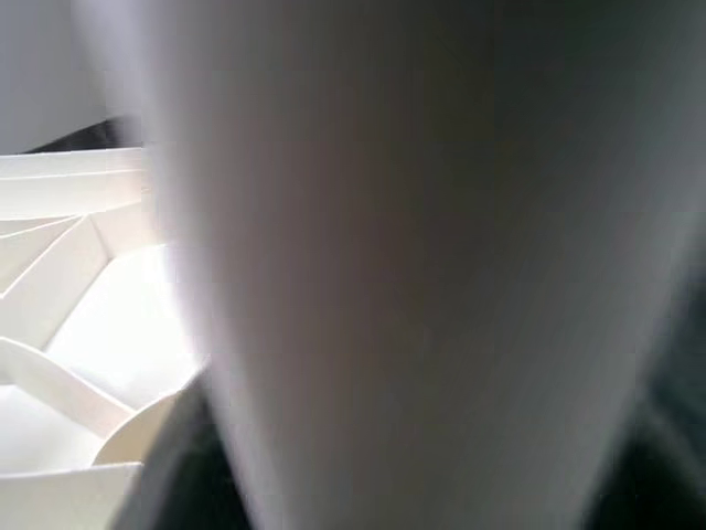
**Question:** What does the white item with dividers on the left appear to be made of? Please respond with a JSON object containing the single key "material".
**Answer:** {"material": "plastic or stiff card"}

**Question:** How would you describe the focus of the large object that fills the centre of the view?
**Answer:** Very blurred, out of focus

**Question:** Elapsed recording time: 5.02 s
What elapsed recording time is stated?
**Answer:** The stated elapsed recording time is 5.02 s.

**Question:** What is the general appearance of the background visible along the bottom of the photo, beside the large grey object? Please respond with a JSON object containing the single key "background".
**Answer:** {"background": "dark and indistinct"}

**Question:** the depth at the surface at <688, 381>?
**Answer:** 6.1 cm

**Question:** Camera distance of the surface at <218, 354>?
**Answer:** 6.2 cm

